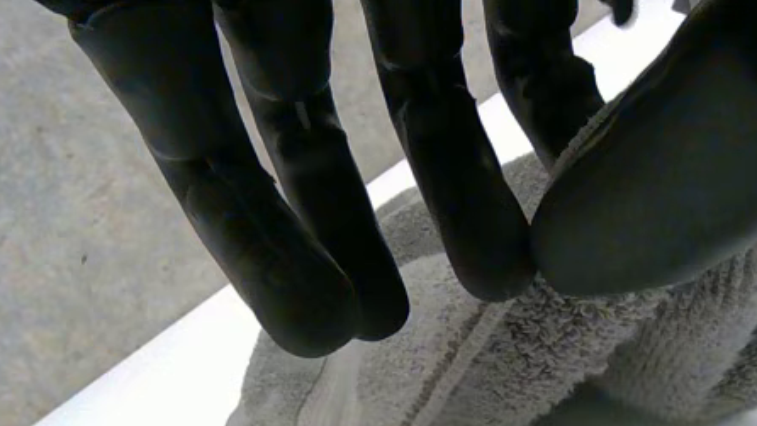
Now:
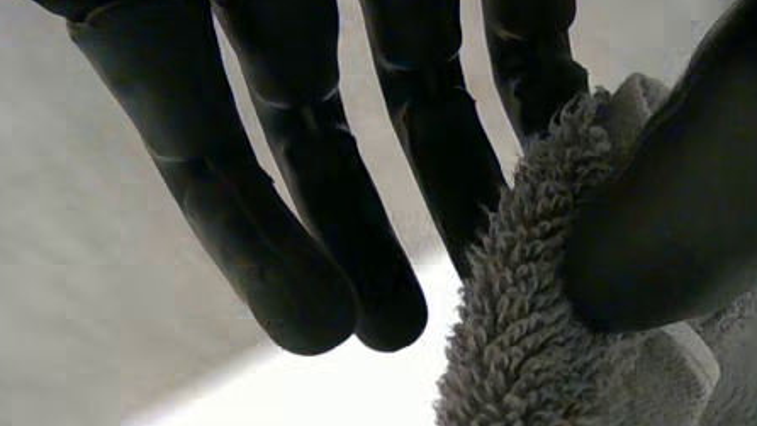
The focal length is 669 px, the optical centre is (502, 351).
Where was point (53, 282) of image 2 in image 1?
[120, 159]
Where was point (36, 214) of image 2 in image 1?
[93, 92]
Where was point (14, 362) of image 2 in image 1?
[99, 239]
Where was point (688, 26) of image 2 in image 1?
out of view
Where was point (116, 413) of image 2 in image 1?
[197, 282]
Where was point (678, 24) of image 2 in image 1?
out of view
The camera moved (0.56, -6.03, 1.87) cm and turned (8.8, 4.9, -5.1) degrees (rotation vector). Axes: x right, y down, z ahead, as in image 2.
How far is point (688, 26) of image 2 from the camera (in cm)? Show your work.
Match in image 1: out of view, so can't triangulate
Depth ≈ 102.5 cm
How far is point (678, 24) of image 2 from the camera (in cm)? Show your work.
Match in image 1: out of view, so can't triangulate
Depth ≈ 101.4 cm
